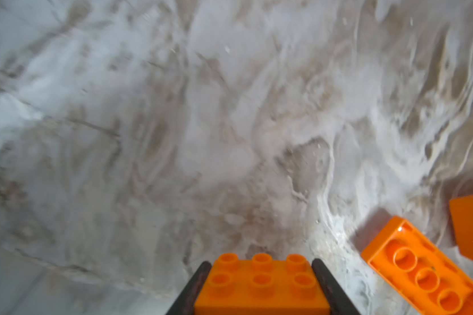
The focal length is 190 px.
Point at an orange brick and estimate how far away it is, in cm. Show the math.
Location: (401, 255)
Opposite edges: (407, 300), (447, 257)
Apparent size = √((447 - 407)² + (300 - 257)²) = 59 px
Physical size ≈ 3.1 cm
Distance from the camera = focal length × physical size / apparent size = 190 × 3.1 / 59 = 10.0 cm
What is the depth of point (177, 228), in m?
0.13
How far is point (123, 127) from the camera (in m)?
0.13
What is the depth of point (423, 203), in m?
0.12
